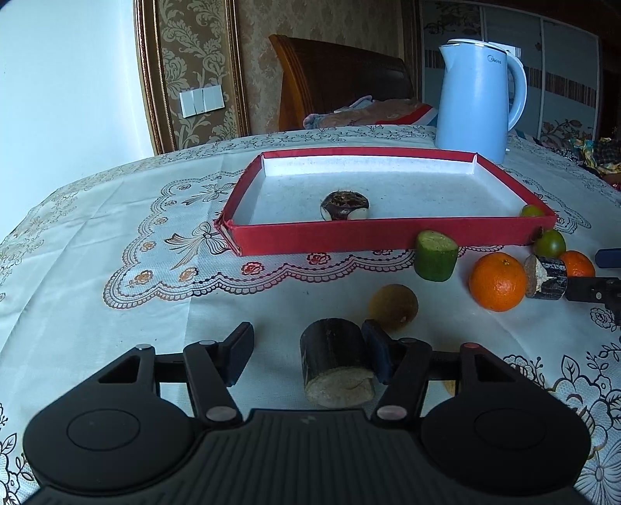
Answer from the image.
Q: Which is farther out, point 346,92 or point 110,305?
[a] point 110,305 [b] point 346,92
A: b
Q: Determine whether point 269,122 is located at a distance greater than 26 in from the camera.
[a] No [b] Yes
A: b
Q: Is the camera more than 46 in away from point 429,32?
[a] Yes [b] No
A: a
Q: Q: distance between point 346,92 and point 110,305?
[a] 15 in [b] 31 in [c] 7 in [d] 63 in
A: d
Q: How far is point 465,73 located from point 269,122?
[a] 85 in [b] 18 in [c] 39 in
A: c
Q: How much further away from here is point 204,203 than point 372,280?
[a] 20 in [b] 5 in [c] 10 in
A: b
